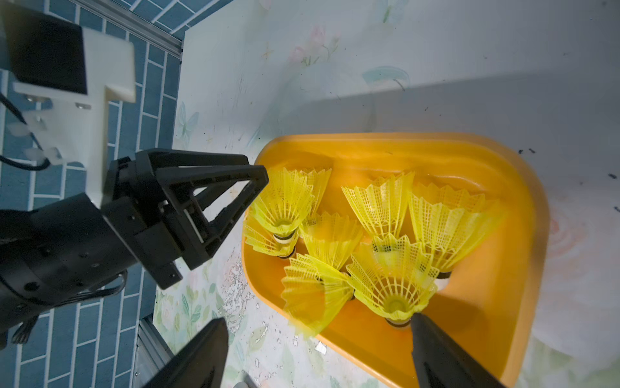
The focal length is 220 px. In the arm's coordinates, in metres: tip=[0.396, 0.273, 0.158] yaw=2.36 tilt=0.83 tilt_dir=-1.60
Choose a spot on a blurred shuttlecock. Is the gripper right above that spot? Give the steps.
Blurred shuttlecock: at (312, 296)
Going straight down, the gripper lands at: (388, 280)
Error right in the image ≈ -0.072 m
Error up in the image ≈ -0.024 m
Image right, in the arm's axes = (cos(yaw), sin(yaw)) = (cos(2.36), sin(2.36)) = (-0.710, 0.704)
Image up, in the arm's axes = (-sin(yaw), cos(yaw)) = (-0.704, -0.710)
Move = error right × image right + error up × image up = -0.072 × (-0.710, 0.704) + (-0.024) × (-0.704, -0.710) = (0.068, -0.034) m
New position = tip + move = (0.396, 0.273) + (0.068, -0.034) = (0.464, 0.239) m
Length of the move = √(0.068² + (-0.034)²) = 0.076 m
Lined up (within 0.02 m)? 0.076 ≥ 0.02, so no
